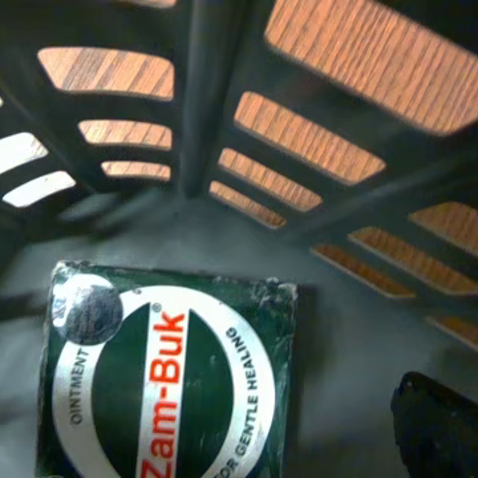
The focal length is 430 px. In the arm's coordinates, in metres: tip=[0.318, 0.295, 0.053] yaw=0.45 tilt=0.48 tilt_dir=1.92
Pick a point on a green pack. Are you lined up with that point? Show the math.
Green pack: pixel (163, 384)
Spot straight below the gripper: (176, 373)
Offset right in the picture ≈ -0.004 m
Offset up in the picture ≈ -0.003 m
Picture right, in the arm's axes = (cos(yaw), sin(yaw)) = (cos(0.45), sin(0.45)) = (0.900, 0.435)
Picture up, in the arm's axes = (-sin(yaw), cos(yaw)) = (-0.435, 0.900)
Move = offset right · picture right + offset up · picture up = -0.004 · (0.900, 0.435) + (-0.003) · (-0.435, 0.900) = (-0.002, -0.004) m
Target = tip + move = (0.318, 0.295) + (-0.002, -0.004) = (0.316, 0.291) m
Distance to move = √((-0.002)² + (-0.004)²) = 0.004 m
Lined up (within 0.02 m)? 0.004 < 0.02, so yes
